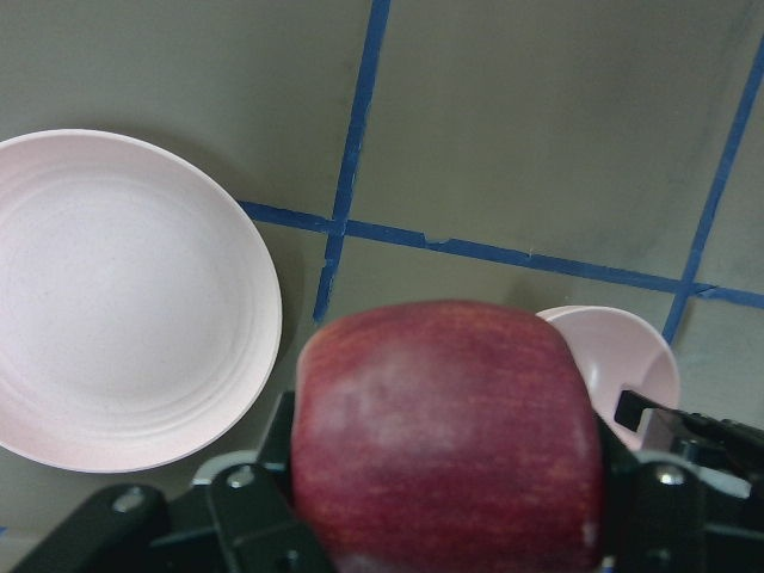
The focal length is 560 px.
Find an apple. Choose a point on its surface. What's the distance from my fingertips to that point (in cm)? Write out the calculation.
Where the fingertips would meet: pixel (431, 420), depth ≈ 15.9 cm
Apple: pixel (447, 444), depth ≈ 11.1 cm
Forward = object depth - fingertip depth = 11.1 - 15.9 = -4.8 cm
Right of the fingertips ≈ 0.0 cm
Down from the fingertips ≈ -0.7 cm
Straight-line distance = √(forward² + right² + down²) = √((-4.8)² + 0.0² + (-0.7)²) = 4.9 cm
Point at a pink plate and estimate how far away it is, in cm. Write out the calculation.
Position in the image: (141, 299)
Edges: (140, 142), (140, 468)
Size in the image = 468 - 142 = 326 px
True size ≈ 19.4 cm
Depth = focal length × true size / size in the image = 560 × 19.4 / 326 = 33.3 cm
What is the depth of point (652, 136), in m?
0.355
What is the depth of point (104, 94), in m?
0.304
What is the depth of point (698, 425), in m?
0.241
